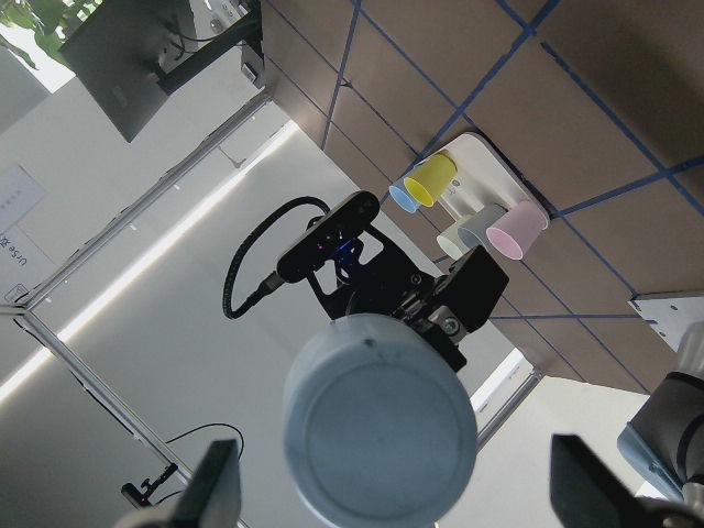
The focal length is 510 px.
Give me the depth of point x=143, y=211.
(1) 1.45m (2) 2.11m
1
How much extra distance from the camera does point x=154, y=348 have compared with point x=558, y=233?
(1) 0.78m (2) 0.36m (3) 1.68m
3
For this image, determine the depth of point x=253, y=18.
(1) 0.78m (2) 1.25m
2
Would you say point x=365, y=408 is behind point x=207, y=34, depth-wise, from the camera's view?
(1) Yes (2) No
2
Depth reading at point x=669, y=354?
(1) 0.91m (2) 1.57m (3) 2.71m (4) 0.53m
1
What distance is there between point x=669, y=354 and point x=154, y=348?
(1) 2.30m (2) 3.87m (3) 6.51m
1
